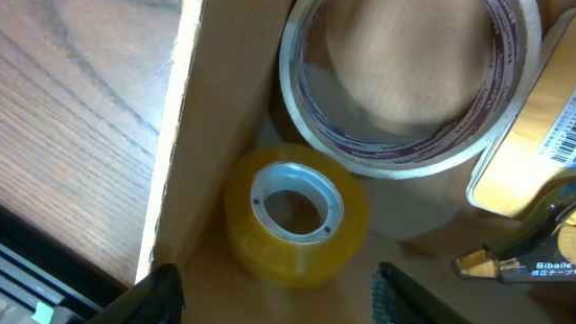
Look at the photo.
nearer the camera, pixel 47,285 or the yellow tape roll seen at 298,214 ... yellow tape roll seen at 298,214
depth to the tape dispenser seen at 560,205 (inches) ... 5.1
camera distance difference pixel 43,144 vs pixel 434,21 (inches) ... 2.6
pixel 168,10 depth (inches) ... 6.3
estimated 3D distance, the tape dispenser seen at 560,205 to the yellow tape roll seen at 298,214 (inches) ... 3.9
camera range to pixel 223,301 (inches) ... 4.3
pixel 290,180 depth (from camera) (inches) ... 5.5
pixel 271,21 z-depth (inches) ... 4.7
